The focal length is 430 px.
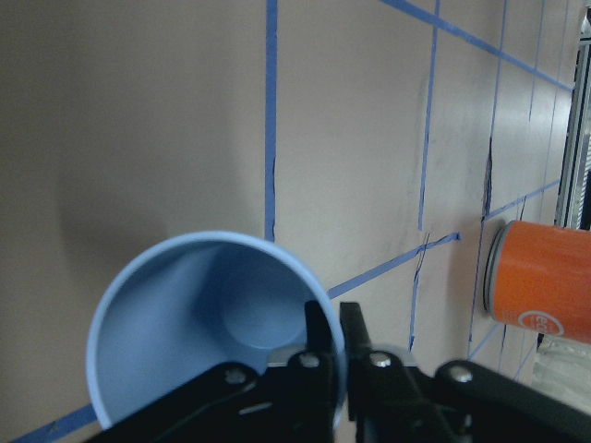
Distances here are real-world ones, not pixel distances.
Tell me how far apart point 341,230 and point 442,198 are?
210 mm

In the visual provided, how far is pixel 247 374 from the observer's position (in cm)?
10.6

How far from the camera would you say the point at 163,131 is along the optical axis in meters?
0.209

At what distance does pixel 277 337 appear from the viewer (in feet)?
0.744

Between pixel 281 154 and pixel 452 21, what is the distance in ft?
0.955

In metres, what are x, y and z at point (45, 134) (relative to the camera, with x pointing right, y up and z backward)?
(-0.101, 0.034, -0.169)

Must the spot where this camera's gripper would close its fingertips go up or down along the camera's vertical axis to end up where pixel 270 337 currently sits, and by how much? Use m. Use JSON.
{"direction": "down", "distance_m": 0.023}

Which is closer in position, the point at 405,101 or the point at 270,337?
the point at 270,337

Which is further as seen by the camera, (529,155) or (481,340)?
(529,155)

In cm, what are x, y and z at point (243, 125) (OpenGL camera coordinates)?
(-3.4, 5.5, -24.8)

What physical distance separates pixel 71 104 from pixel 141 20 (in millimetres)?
50

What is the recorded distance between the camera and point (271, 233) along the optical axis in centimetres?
28.0

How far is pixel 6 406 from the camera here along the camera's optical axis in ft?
0.573

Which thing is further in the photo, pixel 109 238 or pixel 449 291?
pixel 449 291

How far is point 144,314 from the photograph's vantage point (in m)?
0.164

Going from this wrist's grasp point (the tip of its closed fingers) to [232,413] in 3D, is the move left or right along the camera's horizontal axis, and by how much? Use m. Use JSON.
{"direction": "left", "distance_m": 0.027}

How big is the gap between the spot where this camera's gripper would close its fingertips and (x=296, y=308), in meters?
0.069

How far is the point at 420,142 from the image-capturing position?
43.5cm

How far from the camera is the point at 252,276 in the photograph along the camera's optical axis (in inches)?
8.77

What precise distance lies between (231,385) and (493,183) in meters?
0.645

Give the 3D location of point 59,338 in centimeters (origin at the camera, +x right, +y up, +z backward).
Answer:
(-10.5, -5.1, -18.7)

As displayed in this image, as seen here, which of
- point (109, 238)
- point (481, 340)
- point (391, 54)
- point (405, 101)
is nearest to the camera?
point (109, 238)

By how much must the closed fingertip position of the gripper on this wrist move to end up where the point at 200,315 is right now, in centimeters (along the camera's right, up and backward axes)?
(-5.9, -0.6, -4.4)

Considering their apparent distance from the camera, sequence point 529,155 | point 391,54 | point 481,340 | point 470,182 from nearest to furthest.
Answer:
point 391,54, point 470,182, point 481,340, point 529,155

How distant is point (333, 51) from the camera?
11.83 inches

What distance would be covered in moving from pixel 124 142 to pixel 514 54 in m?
0.633

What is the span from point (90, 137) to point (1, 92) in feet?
0.115
